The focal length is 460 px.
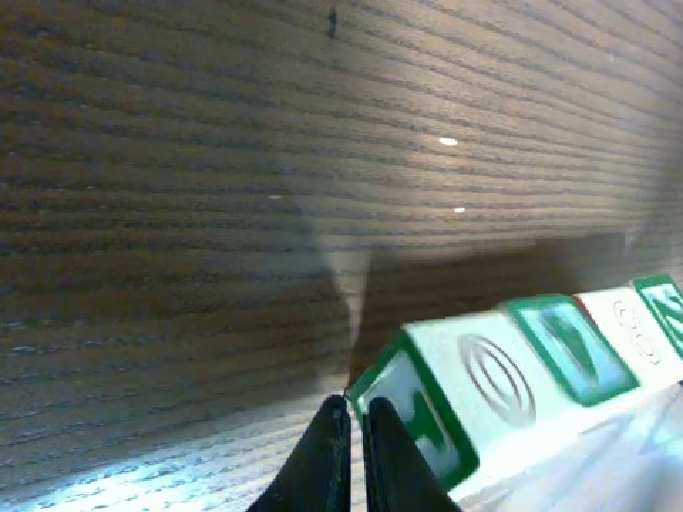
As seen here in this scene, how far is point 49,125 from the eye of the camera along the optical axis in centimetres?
6.3

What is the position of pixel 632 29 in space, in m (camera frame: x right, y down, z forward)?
(0.089, -0.069, 0.136)

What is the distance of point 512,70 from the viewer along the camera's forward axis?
0.111 meters

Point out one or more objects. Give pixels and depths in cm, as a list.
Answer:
- blocks [525,373]: 9.0 cm

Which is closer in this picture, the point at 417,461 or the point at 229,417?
the point at 417,461

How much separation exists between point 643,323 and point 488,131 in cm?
7.0

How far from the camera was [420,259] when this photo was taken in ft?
0.366

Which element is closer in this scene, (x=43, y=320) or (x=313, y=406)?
(x=43, y=320)

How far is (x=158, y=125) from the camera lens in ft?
0.230

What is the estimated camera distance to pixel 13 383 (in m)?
0.069

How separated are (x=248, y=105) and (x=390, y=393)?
6.0 cm

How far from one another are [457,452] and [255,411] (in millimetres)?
42

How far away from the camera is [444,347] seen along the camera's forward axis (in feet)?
0.283

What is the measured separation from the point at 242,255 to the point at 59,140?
0.108 feet

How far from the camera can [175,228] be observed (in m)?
0.076

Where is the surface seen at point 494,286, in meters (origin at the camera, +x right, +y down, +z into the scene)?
(0.045, 0.009, 0.133)

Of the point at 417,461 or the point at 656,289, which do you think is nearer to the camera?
the point at 417,461

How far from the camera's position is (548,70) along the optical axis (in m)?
0.119
